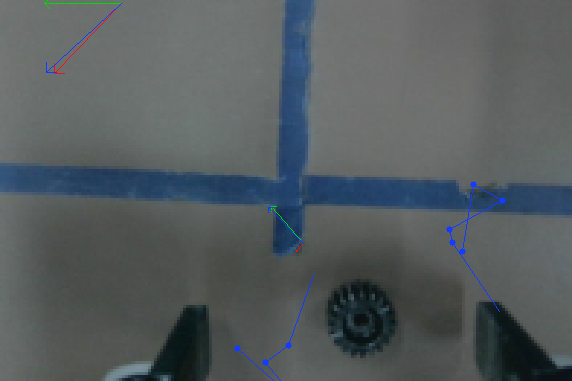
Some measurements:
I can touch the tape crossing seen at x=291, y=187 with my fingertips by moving 1.7cm to the left, 4.8cm up and 0.8cm back.
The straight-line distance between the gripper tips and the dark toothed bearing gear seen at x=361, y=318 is 1.6cm.
